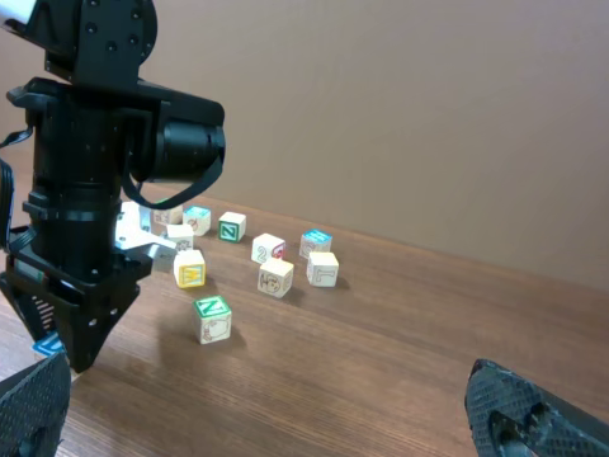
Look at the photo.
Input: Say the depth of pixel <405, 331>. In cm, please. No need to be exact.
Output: 43 cm.
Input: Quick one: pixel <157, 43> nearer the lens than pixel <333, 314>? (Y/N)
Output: N.
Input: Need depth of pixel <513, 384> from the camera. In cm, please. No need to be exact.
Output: 8 cm.
